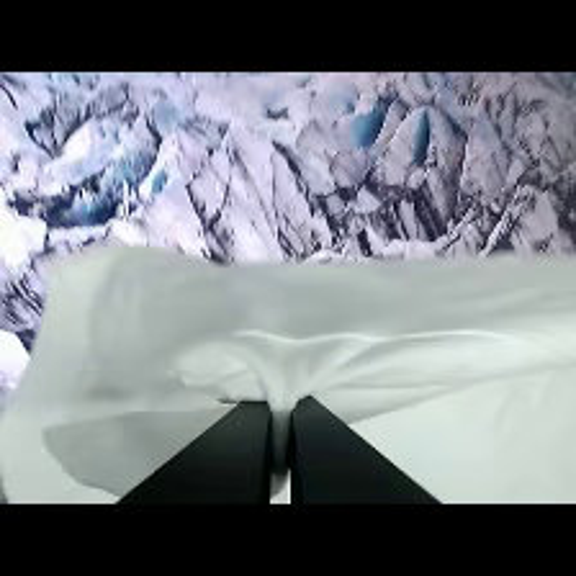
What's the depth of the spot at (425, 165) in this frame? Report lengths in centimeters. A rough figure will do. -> 49 centimeters
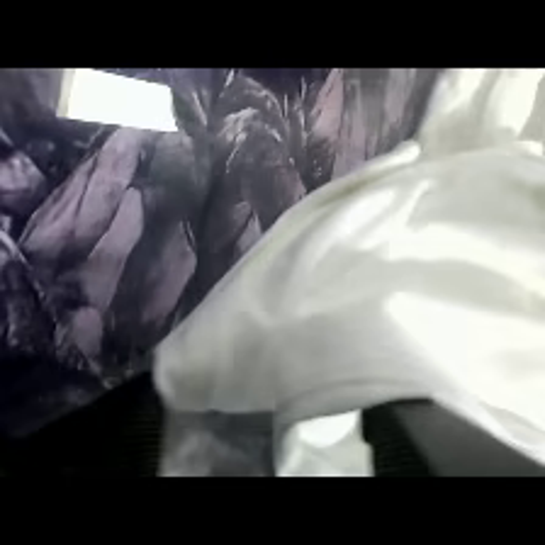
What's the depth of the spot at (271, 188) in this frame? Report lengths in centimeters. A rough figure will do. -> 20 centimeters
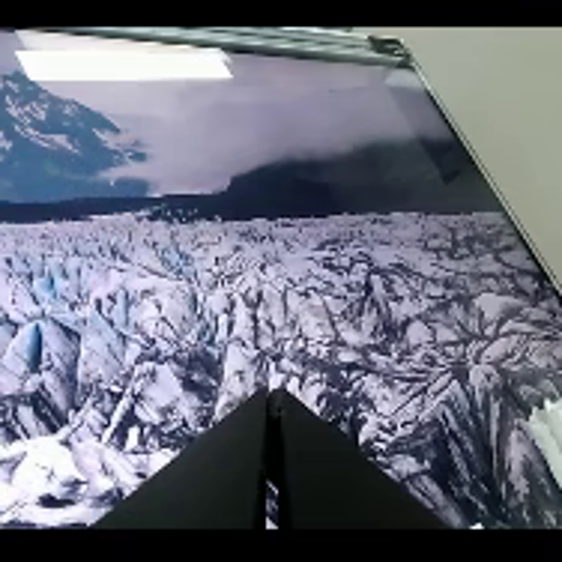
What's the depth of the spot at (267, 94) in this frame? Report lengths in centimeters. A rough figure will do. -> 109 centimeters
